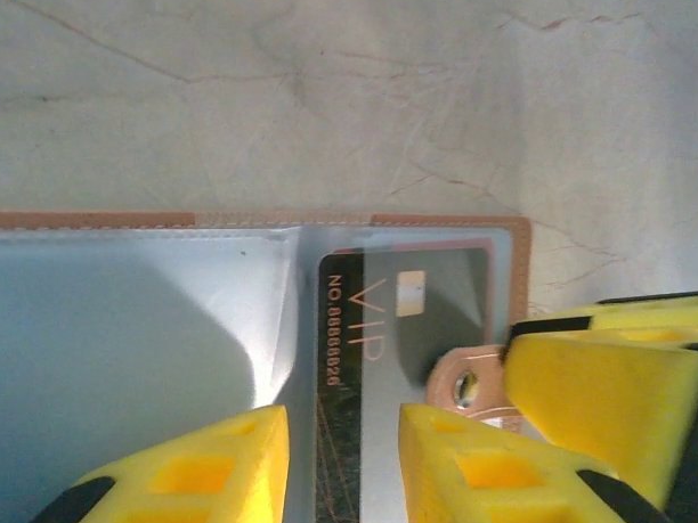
> Estimate the distance between the camera and the card holder seen at (129,326).
8.5 cm.
> Can you tell how far point (390,0) is from the camera?
10.8 cm.
> Estimate the camera's range to point (188,209).
9.1 cm.
> how far behind point (173,291), depth-wise, is point (388,165)?
2.5 cm.
> Does point (137,374) appear closer to the camera than the dark credit card seen at (403,349) in this picture?
Yes.
